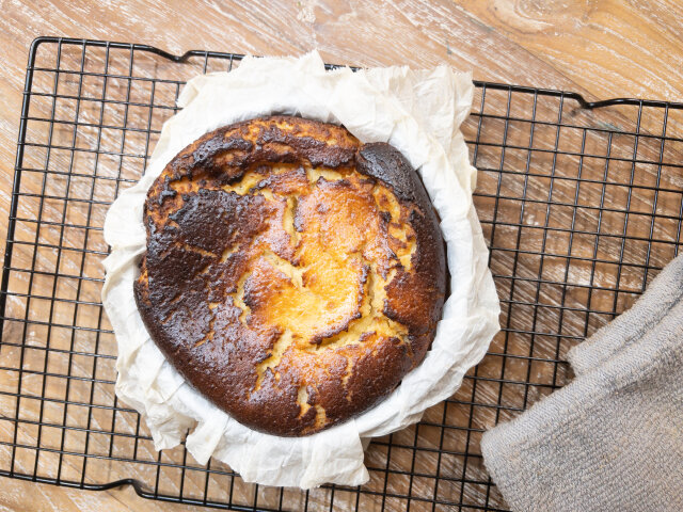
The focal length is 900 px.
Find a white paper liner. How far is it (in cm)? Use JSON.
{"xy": [368, 118], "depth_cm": 50.5}
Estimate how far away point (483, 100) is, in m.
0.560
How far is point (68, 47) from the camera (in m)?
0.577
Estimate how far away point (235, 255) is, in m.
0.504
